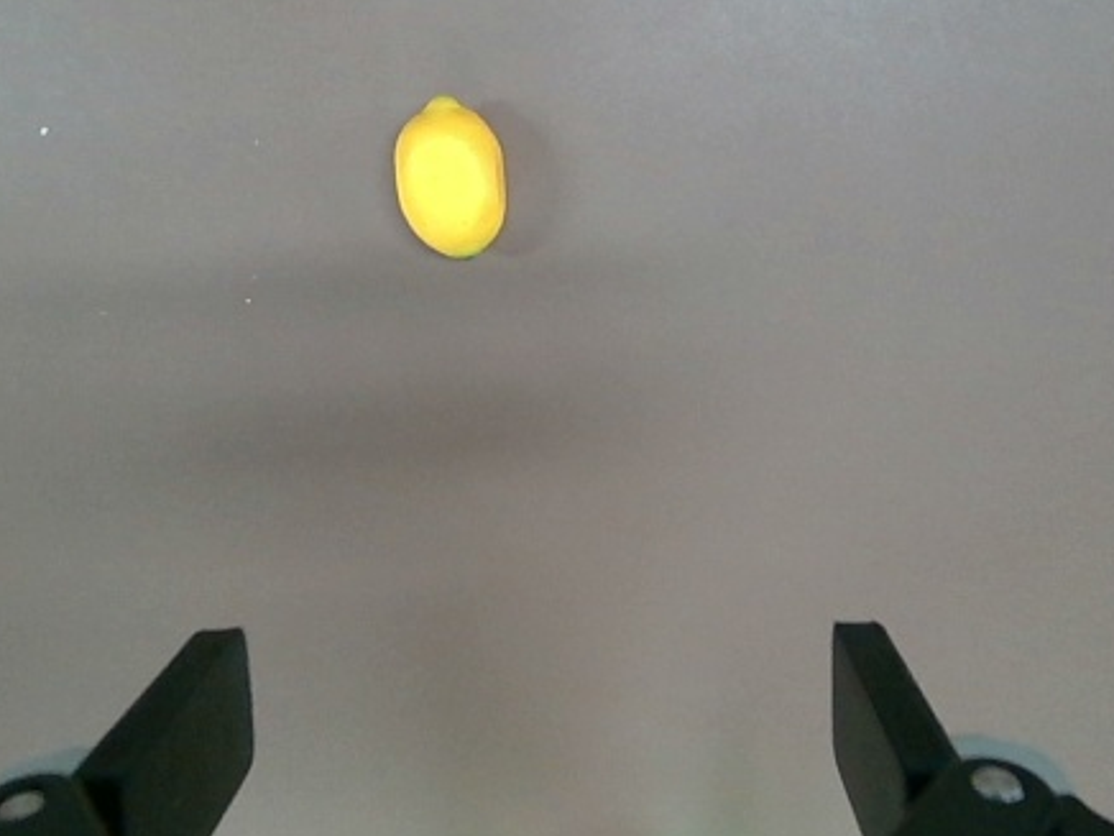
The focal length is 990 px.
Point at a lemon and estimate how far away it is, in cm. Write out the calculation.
Position in the image: (450, 157)
Endpoints: (442, 95), (458, 256)
Size in pixels = sqrt((458 - 442)^2 + (256 - 95)^2) = 162 px
Real size: about 9.0 cm
Distance from the camera = focal length * real size / size in pixels = 990 * 9.0 / 162 = 55.0 cm
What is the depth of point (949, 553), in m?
0.627
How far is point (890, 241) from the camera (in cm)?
59.3
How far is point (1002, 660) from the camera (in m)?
0.639
